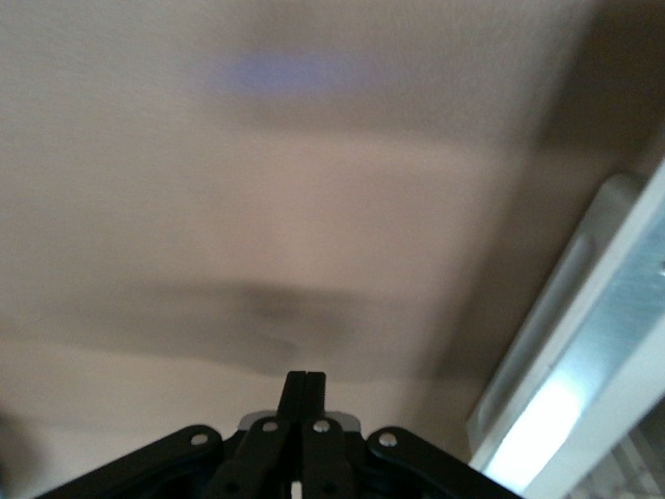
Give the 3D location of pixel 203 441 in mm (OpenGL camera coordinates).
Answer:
(-34, -49, -101)

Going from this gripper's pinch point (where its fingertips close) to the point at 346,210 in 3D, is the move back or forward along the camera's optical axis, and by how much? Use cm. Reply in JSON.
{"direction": "back", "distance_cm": 1.9}

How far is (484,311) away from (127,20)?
15.3 cm

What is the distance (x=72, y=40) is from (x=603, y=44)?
0.15 m

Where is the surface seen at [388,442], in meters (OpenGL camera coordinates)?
(0.013, -0.048, -0.100)

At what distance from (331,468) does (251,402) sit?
0.12m

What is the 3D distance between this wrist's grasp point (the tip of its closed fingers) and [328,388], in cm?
3.2

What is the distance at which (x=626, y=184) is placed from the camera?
0.401 feet

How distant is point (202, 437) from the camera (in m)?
0.10

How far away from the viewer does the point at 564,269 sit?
14.1cm

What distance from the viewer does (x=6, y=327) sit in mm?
169

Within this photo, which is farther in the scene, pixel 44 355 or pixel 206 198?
pixel 44 355

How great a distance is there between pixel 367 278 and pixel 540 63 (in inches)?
3.42

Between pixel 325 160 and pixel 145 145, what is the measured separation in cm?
5.7

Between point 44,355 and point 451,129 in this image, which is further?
point 44,355

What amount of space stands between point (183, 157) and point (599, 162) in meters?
0.13

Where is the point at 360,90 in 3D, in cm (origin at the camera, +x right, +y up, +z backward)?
(0.7, 4.6, -11.5)

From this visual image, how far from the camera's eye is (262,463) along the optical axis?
0.297 ft

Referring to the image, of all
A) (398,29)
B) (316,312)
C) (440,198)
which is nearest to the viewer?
(398,29)

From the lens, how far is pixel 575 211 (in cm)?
13.4

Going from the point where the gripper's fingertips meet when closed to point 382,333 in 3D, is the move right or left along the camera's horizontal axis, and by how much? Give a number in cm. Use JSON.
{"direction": "right", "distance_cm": 2.9}

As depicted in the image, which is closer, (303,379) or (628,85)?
(628,85)

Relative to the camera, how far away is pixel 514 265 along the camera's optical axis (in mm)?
146

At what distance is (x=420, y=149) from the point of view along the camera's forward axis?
124 millimetres

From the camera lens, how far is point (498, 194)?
13.1cm

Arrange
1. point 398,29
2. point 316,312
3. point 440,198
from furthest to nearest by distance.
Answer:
point 316,312
point 440,198
point 398,29

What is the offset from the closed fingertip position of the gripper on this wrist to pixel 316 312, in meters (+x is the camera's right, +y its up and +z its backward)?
(0.001, 0.028, -0.005)
